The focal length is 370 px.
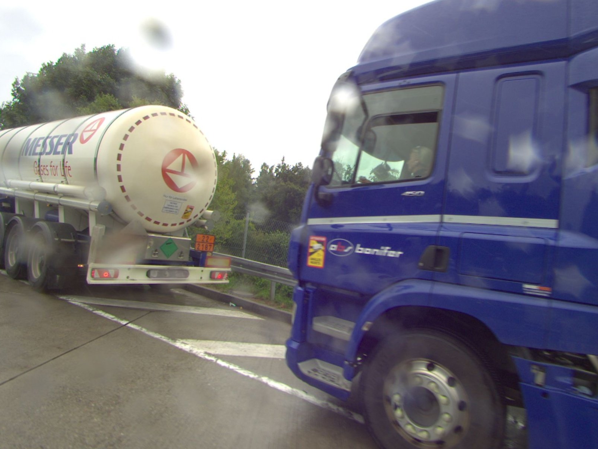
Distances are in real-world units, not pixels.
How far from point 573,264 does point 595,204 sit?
360mm

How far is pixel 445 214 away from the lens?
8.12ft

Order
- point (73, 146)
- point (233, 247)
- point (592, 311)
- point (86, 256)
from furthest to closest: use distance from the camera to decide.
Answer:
point (233, 247) > point (73, 146) > point (86, 256) > point (592, 311)

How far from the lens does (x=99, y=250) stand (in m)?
5.14

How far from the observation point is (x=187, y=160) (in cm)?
620

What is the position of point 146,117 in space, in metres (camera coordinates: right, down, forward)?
(-2.35, -1.58, 5.87)

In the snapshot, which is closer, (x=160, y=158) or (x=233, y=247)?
(x=160, y=158)

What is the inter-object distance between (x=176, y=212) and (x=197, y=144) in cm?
117

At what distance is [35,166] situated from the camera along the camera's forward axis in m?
7.48

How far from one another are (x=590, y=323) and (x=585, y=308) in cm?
8

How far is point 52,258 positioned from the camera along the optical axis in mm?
5920

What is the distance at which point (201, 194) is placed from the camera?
21.7 feet

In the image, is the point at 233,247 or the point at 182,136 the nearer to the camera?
the point at 182,136

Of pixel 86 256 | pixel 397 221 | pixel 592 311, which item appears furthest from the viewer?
pixel 86 256

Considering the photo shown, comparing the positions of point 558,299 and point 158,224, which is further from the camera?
point 158,224

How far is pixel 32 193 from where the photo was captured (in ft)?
24.2

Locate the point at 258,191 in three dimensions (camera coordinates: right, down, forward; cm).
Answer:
(-810, -638, 7406)

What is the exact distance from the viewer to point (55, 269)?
496 centimetres

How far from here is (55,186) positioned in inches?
252

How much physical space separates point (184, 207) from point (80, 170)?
1.68m

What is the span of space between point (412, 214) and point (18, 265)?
7.10m

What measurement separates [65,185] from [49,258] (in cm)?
115

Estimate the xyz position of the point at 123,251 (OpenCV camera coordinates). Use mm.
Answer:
(-2493, 368, 5375)
